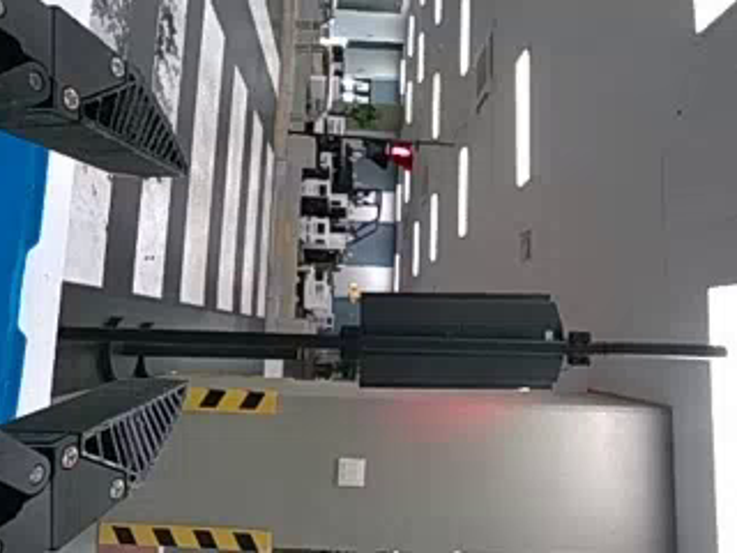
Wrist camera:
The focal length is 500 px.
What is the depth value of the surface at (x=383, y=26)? about 8.19 meters
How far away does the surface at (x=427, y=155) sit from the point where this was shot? about 7.83 meters
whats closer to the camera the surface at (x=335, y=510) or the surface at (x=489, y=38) the surface at (x=335, y=510)
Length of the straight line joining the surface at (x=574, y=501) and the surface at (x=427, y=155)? about 6.20 meters
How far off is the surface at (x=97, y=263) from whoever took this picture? about 2.19 meters
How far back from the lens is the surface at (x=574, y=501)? about 2.37 meters
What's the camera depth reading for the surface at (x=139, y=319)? about 2.65 meters
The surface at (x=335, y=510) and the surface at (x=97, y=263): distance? about 1.56 meters
